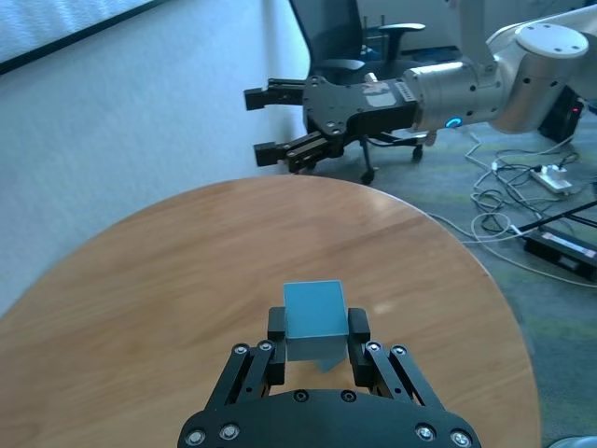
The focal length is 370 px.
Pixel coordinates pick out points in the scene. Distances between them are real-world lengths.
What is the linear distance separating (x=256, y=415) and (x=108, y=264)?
0.474 meters

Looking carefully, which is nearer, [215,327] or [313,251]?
[215,327]

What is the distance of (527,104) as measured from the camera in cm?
33.2

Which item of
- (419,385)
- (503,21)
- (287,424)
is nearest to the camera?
(287,424)

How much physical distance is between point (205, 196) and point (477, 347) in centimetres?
44.1

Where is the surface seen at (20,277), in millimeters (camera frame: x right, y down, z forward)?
(-366, 66, 484)

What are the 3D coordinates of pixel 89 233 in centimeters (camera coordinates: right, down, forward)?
(-33.7, 1.0, 59.8)

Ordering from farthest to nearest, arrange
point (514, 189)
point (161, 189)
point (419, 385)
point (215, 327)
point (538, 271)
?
1. point (514, 189)
2. point (538, 271)
3. point (161, 189)
4. point (215, 327)
5. point (419, 385)

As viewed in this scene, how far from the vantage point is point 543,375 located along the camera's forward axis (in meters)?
1.020

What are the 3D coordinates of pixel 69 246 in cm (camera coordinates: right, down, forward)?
(-34.7, 2.9, 56.0)

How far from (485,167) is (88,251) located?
1806 millimetres

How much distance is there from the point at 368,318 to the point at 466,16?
28.2 cm

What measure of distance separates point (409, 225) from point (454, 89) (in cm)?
20.2

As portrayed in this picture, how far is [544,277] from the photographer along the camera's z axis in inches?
49.72

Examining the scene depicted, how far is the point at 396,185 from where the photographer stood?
1799 millimetres

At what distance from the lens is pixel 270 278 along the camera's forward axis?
1.454 ft

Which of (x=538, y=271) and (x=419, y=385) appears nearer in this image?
(x=419, y=385)

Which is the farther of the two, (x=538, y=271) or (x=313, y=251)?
(x=538, y=271)

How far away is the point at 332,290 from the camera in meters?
0.185

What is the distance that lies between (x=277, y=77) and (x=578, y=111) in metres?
1.442

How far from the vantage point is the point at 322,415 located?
10.2 centimetres

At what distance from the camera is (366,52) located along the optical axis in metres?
2.157

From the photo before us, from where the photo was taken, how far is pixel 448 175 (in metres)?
1.789
